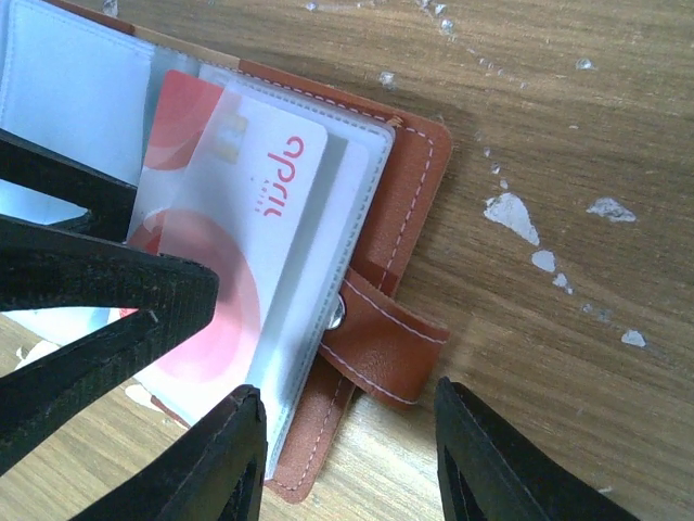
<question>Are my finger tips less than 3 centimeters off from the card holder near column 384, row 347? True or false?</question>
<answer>true</answer>
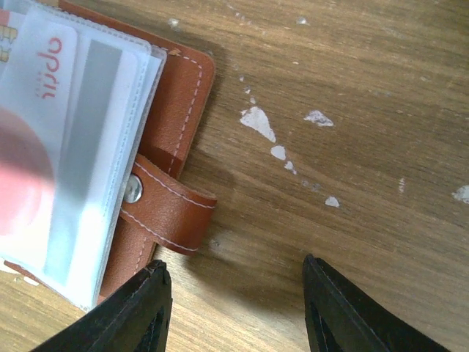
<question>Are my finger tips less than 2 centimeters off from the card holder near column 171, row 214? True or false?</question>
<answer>false</answer>
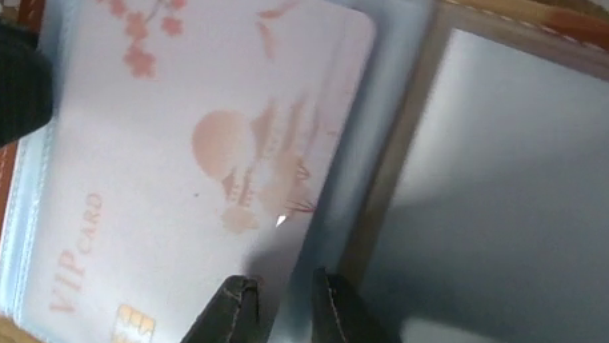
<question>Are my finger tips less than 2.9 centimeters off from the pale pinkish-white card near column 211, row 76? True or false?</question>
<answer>false</answer>
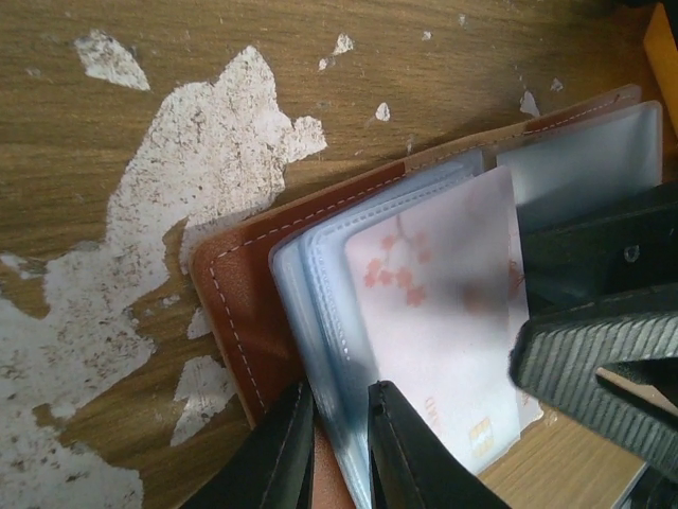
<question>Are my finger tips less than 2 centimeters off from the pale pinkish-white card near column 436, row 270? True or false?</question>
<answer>false</answer>
